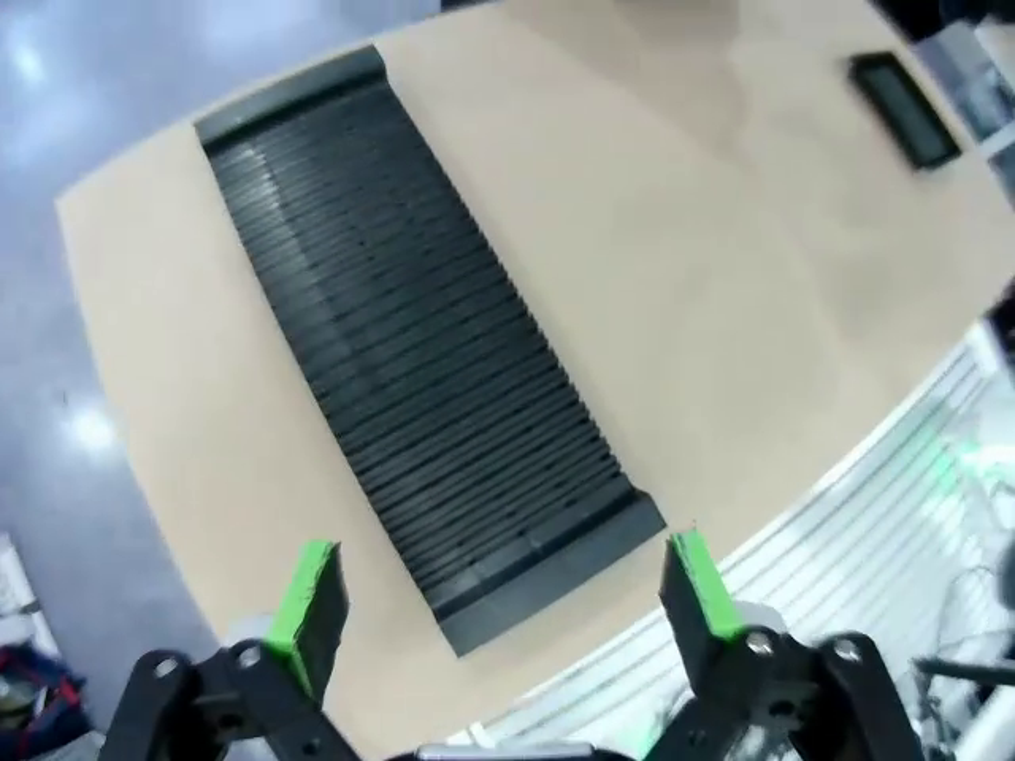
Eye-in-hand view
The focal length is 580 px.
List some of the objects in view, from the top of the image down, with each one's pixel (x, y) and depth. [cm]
small black rectangular tray: [887, 84]; 61.6 cm
black ribbed plastic tray: [479, 458]; 41.8 cm

